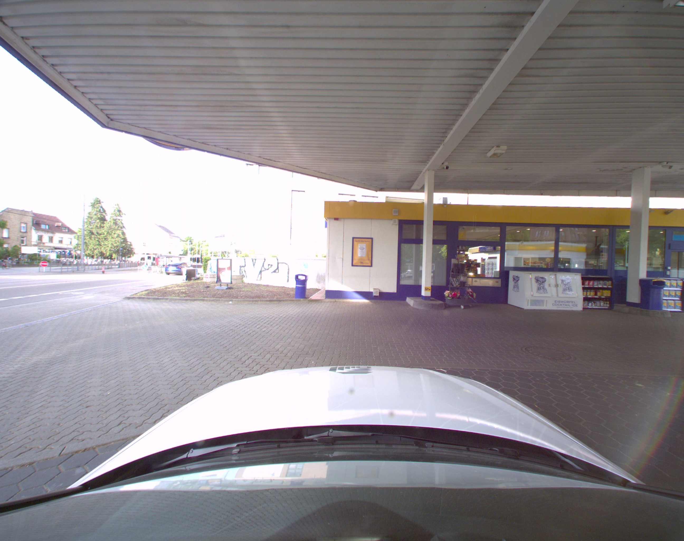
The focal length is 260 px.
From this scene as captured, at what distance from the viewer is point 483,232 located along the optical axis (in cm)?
1018

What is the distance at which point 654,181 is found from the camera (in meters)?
9.40

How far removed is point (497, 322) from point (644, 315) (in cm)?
521

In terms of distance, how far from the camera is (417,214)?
30.2 feet

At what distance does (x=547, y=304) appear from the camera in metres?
8.25

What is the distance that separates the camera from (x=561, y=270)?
30.1 ft

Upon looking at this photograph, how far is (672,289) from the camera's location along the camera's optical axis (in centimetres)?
856

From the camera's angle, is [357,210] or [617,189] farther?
[617,189]

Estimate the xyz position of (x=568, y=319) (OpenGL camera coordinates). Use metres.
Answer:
(6.10, -1.36, -7.03)

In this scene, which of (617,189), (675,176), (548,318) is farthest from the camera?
(617,189)

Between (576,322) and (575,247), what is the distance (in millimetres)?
9479

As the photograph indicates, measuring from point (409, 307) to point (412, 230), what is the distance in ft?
9.63

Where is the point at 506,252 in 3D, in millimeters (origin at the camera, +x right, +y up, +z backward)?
(6127, 608, -9839)

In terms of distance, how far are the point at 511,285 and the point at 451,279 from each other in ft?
8.24

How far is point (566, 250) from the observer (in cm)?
1361

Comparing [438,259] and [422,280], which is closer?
[422,280]

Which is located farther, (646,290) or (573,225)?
(573,225)

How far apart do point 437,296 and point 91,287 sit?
67.7 ft

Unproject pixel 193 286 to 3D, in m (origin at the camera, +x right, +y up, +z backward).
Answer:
(-8.47, -0.96, -14.15)

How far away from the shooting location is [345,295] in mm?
9428

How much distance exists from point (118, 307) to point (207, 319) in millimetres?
4899

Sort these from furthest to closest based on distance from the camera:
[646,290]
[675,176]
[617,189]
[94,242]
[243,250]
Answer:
[94,242] > [243,250] > [617,189] > [675,176] > [646,290]

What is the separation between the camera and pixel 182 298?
10.1 m
